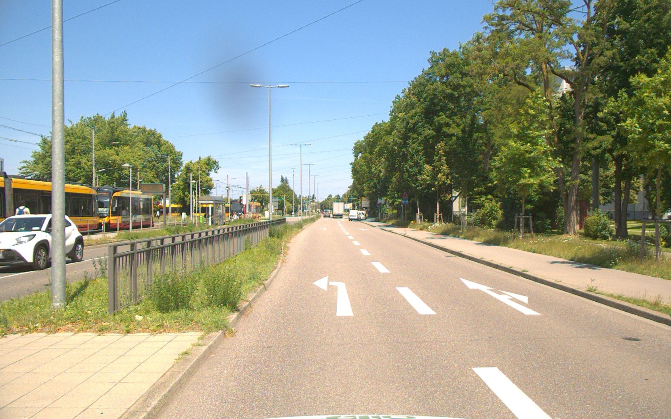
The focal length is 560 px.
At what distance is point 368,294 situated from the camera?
1063cm

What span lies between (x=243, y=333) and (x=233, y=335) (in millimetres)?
414

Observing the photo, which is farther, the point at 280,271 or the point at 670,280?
the point at 280,271

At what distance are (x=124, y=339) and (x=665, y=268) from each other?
11740 mm

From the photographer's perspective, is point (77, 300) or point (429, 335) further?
point (77, 300)

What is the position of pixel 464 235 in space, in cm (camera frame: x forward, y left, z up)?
(3064, -674, -154)

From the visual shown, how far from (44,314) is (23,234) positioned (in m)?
9.27

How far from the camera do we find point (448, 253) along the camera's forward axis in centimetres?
2179

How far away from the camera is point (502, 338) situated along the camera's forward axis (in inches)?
277

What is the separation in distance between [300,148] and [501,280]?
5151 cm

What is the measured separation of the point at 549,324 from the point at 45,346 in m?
6.30

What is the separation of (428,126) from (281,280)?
41.2m

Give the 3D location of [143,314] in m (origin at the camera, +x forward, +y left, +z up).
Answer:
(7.32, 2.56, -1.34)

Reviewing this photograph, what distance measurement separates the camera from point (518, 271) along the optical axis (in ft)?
47.1

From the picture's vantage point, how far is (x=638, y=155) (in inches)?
542

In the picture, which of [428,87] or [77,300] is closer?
[77,300]

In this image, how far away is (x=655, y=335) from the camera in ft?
23.6

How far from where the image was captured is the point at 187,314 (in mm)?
7207

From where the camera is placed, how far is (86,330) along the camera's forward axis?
6766mm

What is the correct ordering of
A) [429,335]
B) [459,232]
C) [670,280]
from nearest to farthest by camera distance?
[429,335]
[670,280]
[459,232]

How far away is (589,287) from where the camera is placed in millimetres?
10759

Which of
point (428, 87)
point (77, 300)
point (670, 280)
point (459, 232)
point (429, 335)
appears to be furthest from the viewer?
point (428, 87)

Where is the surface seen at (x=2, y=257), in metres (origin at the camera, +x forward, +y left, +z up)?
(15.01, 8.99, -1.29)
